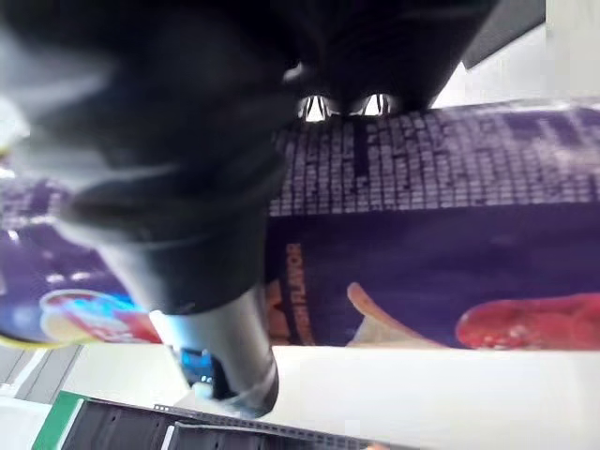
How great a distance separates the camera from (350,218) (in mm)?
69

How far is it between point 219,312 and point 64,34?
0.179ft

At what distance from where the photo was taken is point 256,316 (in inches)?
2.88

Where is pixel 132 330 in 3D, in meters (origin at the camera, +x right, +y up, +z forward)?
(-0.052, -0.031, 0.091)

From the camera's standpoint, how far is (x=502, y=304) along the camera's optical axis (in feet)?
0.238

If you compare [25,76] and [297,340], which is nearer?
[25,76]

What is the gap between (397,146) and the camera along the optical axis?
2.95 inches

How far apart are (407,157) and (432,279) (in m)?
0.032

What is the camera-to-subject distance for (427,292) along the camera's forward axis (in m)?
0.073

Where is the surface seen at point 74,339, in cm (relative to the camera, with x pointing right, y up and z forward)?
(-7.7, -3.7, 9.9)

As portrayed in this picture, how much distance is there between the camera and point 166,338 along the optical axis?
7.3 cm

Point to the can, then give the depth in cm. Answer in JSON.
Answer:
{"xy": [449, 244], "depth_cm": 6.9}

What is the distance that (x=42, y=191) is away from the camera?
0.261ft

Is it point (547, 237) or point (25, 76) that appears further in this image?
point (547, 237)

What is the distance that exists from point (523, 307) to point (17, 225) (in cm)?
13.8

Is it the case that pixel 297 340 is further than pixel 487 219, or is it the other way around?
pixel 297 340

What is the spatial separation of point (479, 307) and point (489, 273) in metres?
0.010

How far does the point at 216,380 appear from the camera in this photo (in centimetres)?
7.8
